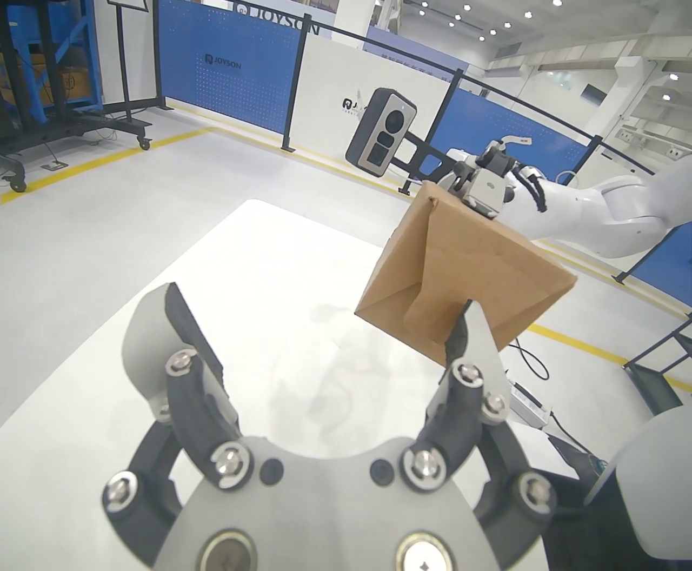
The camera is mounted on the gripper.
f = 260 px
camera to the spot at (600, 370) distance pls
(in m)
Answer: 1.57
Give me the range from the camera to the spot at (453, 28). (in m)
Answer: 4.00
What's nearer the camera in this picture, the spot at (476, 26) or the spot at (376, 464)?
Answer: spot at (376, 464)
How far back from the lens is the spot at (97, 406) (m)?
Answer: 0.24
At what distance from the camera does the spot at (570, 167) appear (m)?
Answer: 2.38
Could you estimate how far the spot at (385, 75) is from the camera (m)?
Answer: 2.29
